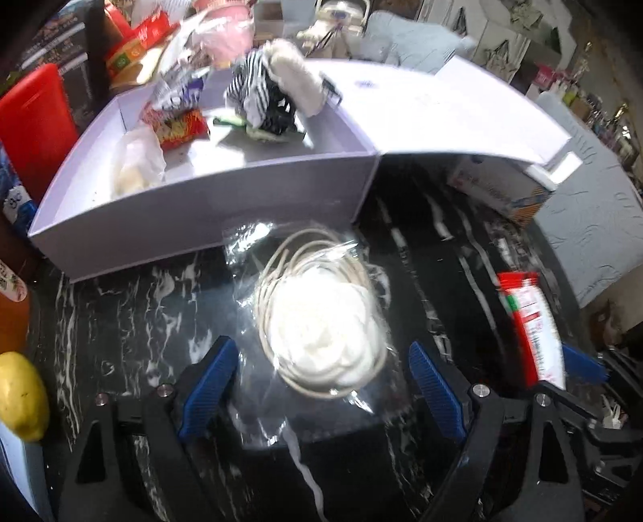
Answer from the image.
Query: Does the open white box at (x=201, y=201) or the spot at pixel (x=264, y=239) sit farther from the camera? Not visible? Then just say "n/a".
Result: The spot at pixel (x=264, y=239)
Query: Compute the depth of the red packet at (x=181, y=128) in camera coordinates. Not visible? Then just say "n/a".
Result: 17.5 cm
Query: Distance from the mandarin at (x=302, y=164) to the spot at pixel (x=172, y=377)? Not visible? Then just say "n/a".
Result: n/a
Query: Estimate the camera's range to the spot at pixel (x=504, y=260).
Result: 18.5 cm
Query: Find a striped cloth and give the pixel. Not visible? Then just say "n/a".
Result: (x=261, y=96)
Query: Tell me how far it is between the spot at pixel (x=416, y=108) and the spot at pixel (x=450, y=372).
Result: 19.4 cm
